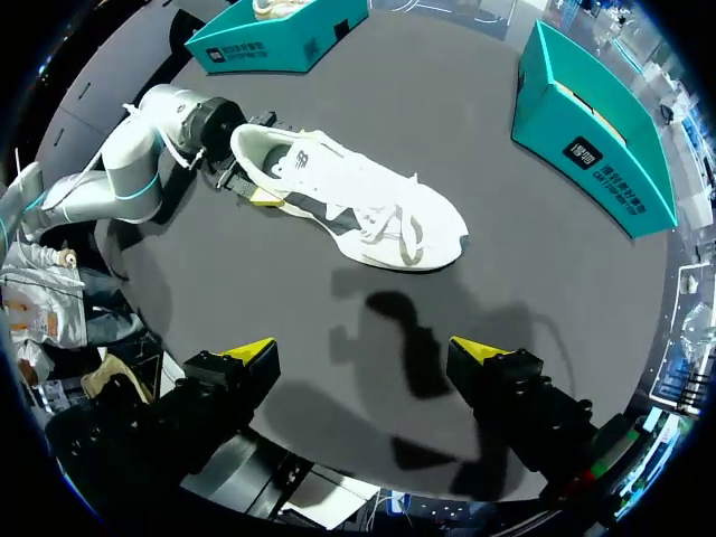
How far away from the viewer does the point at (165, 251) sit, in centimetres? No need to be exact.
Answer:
That's 34 centimetres.
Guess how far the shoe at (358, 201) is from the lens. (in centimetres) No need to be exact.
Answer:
The depth is 22 centimetres.
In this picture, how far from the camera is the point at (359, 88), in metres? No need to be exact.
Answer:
Close to 0.34 metres.
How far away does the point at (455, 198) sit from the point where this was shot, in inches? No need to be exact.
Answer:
The depth is 12 inches.
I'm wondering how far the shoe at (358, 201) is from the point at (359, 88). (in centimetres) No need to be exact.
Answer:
27 centimetres
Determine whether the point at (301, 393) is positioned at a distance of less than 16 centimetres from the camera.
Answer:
No
